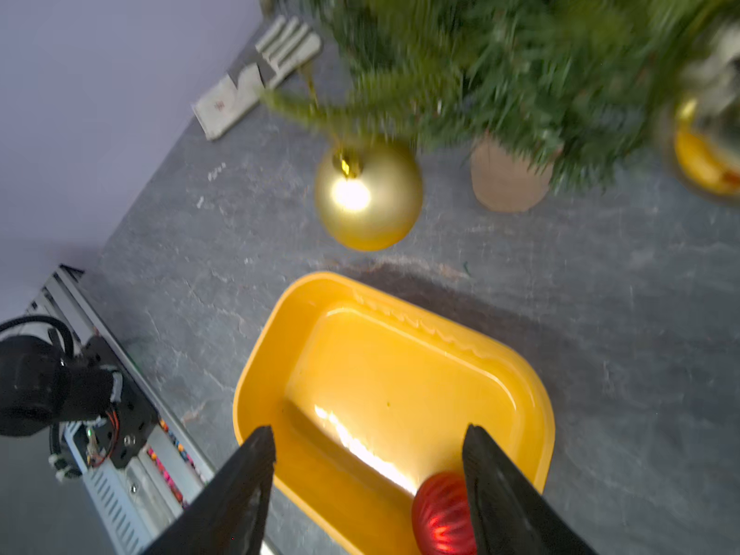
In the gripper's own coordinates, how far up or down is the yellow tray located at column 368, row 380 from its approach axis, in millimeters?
down: 146 mm
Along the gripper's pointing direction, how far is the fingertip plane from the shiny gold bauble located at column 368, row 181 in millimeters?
84 mm
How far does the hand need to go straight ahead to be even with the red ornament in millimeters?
61 mm
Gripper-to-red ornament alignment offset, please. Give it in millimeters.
right: 52 mm, then down: 152 mm
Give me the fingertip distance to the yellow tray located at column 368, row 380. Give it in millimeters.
227 mm
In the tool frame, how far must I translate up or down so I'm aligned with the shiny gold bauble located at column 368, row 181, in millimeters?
up: 57 mm
